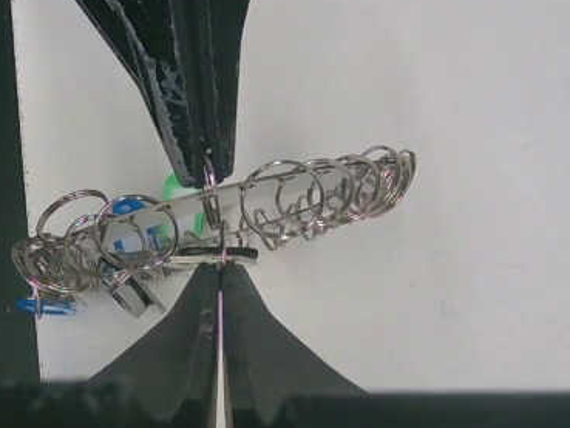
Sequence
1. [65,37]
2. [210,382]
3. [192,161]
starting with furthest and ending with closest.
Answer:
1. [65,37]
2. [192,161]
3. [210,382]

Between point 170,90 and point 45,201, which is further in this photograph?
point 45,201

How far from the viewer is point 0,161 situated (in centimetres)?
31.6

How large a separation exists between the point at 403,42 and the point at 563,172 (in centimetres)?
13.0

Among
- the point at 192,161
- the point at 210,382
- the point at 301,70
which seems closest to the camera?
the point at 210,382

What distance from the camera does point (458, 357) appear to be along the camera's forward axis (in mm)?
356

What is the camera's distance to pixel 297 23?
0.375 metres

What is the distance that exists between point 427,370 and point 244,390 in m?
0.294

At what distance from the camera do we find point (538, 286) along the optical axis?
0.378 m

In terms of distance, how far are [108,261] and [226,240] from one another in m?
0.042

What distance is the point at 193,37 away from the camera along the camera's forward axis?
0.121m

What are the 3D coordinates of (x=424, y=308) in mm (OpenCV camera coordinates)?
(79, 54, 357)

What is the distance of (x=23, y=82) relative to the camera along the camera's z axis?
1.072ft

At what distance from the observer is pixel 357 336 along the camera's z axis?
0.344 metres

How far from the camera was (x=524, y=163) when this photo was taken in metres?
0.393

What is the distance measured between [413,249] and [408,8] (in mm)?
157

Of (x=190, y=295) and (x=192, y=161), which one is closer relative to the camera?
(x=190, y=295)

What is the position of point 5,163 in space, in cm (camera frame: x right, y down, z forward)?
(-15.3, -2.8, 31.7)

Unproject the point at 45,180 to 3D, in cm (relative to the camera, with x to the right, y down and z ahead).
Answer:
(-13.1, -1.9, 31.9)

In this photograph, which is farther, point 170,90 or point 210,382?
point 170,90

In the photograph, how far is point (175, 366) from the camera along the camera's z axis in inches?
3.31

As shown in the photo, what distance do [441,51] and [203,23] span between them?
307mm

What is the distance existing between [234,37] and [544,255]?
0.315 meters
